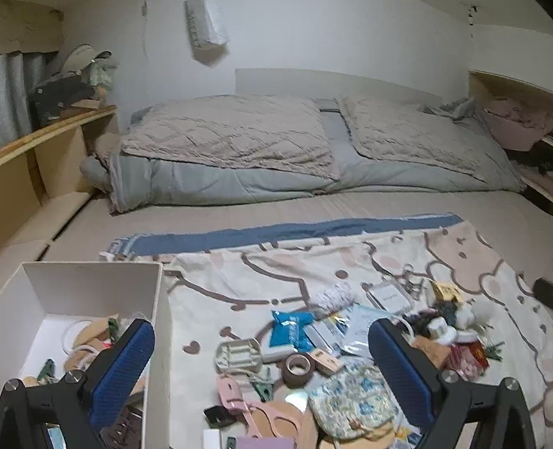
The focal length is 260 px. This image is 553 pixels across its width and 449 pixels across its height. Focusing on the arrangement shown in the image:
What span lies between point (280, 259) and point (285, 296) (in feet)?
0.259

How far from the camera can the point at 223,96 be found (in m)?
0.952

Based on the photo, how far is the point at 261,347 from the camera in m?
0.337

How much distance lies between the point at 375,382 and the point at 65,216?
88.3 cm

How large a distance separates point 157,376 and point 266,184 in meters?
0.630

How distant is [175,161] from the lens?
70.1 centimetres

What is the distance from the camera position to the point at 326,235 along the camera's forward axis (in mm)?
546

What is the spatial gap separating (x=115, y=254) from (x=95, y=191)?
498 mm

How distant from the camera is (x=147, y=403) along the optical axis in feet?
0.516

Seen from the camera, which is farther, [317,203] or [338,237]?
[317,203]

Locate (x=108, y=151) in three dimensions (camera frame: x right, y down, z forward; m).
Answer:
(-0.536, -0.251, 0.684)

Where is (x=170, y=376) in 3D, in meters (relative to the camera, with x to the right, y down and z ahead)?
(-0.142, 0.203, 0.283)

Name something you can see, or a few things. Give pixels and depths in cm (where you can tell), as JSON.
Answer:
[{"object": "cream blanket", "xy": [450, 255], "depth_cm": 52.5}, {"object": "white box", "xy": [160, 338]}, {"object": "brown tape roll", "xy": [298, 367], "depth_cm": 29.9}]

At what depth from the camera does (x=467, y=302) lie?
1.285 ft

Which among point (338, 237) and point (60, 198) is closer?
point (338, 237)

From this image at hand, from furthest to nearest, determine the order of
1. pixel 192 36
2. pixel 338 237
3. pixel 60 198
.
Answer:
pixel 192 36, pixel 60 198, pixel 338 237

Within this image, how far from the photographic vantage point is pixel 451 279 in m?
0.453

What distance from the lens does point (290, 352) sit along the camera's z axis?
313 mm
